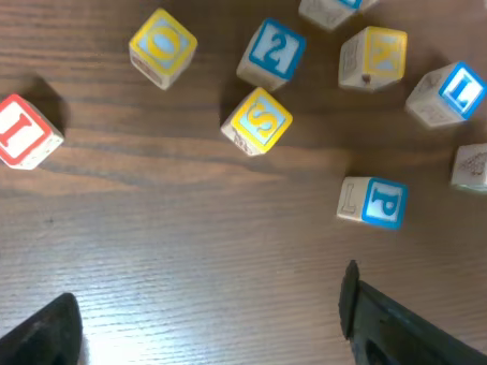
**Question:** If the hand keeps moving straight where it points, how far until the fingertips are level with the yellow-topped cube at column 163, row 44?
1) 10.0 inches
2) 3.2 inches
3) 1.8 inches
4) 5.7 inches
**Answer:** 4

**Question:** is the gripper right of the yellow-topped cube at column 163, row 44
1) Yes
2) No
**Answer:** 1

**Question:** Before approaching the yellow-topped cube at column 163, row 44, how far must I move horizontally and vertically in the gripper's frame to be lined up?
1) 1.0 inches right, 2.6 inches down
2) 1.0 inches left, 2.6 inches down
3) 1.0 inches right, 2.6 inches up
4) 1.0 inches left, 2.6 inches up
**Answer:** 4

